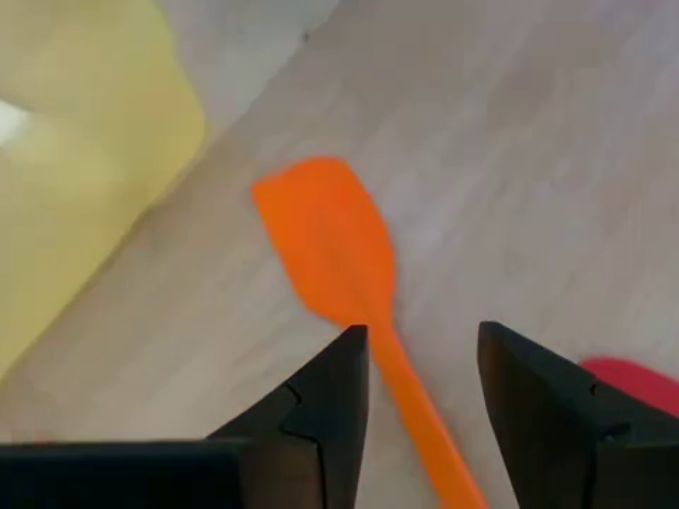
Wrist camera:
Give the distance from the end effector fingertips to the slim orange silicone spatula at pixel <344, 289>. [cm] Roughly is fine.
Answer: 5 cm
